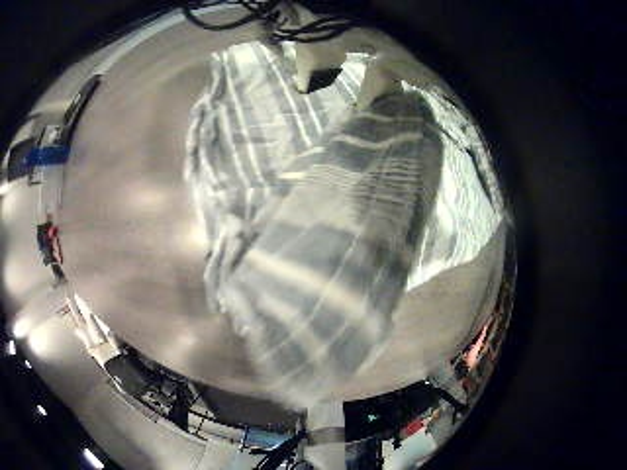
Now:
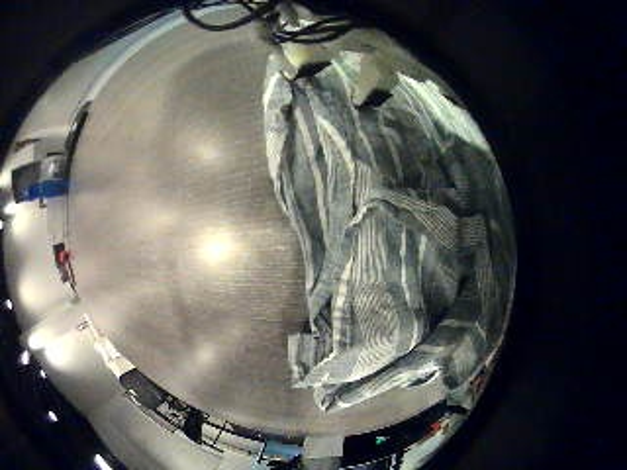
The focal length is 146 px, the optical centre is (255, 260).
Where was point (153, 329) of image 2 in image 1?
[193, 293]
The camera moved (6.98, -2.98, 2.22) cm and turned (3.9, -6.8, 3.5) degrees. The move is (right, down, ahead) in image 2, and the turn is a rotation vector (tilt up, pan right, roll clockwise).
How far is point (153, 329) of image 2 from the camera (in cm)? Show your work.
In image 1: (193, 293)
Lens distortion: too large to triangulate
Estimated depth ~ 14.1 cm
